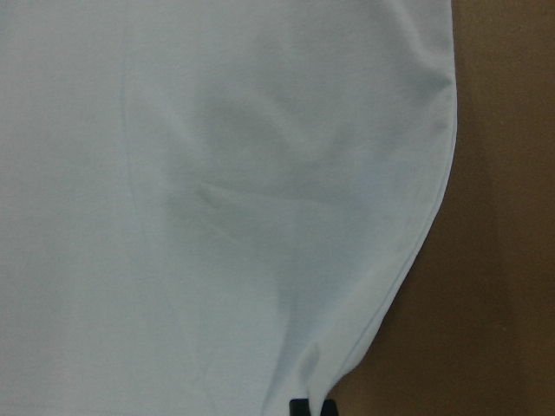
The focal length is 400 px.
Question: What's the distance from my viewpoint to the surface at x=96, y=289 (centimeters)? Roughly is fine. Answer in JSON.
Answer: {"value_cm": 24}

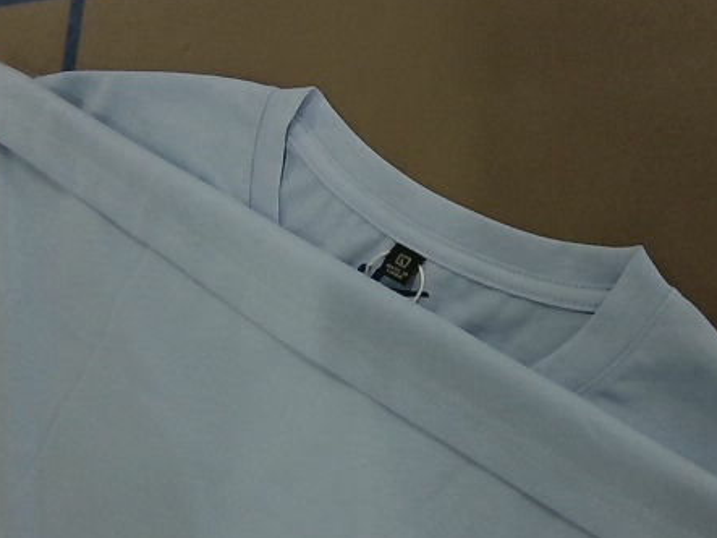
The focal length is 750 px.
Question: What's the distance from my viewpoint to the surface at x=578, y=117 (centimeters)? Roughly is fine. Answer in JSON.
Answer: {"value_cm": 29}

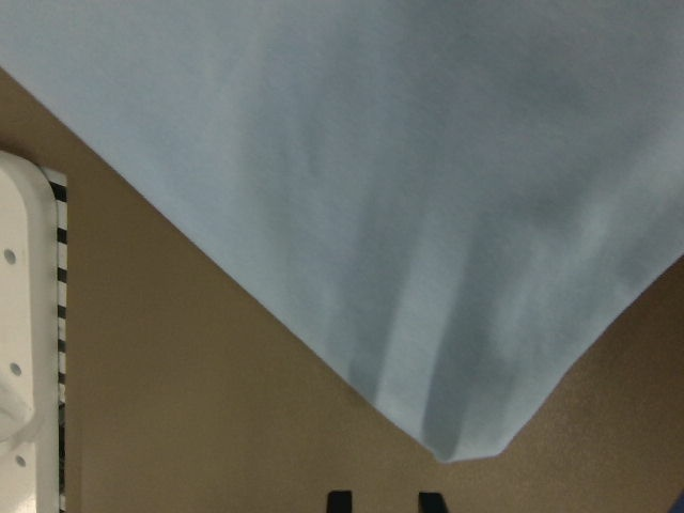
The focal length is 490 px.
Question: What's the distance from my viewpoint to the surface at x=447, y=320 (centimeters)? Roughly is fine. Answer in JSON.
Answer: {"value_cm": 17}

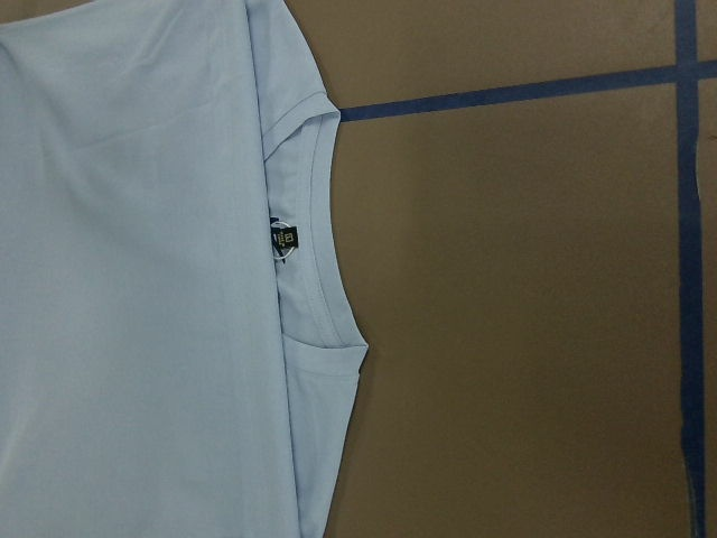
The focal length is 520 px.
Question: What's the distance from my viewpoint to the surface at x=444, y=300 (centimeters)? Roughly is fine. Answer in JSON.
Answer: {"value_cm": 30}

